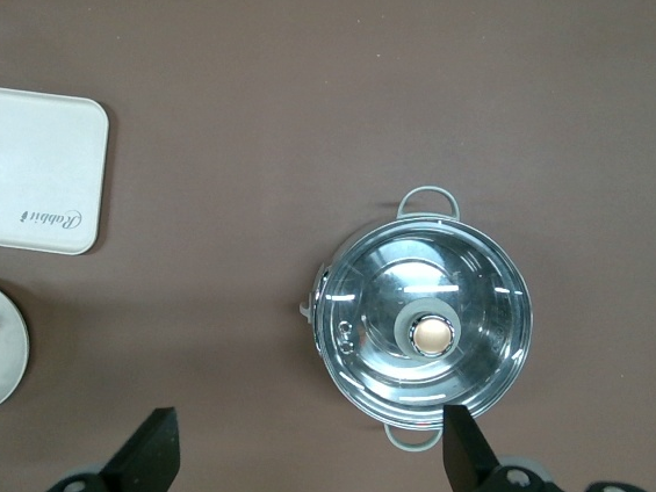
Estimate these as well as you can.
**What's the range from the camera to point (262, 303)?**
roughly 25.2 inches

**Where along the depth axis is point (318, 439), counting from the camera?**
roughly 25.3 inches

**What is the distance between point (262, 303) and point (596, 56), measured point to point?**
roughly 22.8 inches

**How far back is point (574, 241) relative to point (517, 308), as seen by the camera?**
roughly 4.5 inches

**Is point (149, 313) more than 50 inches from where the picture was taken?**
no

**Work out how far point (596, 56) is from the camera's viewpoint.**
roughly 23.9 inches

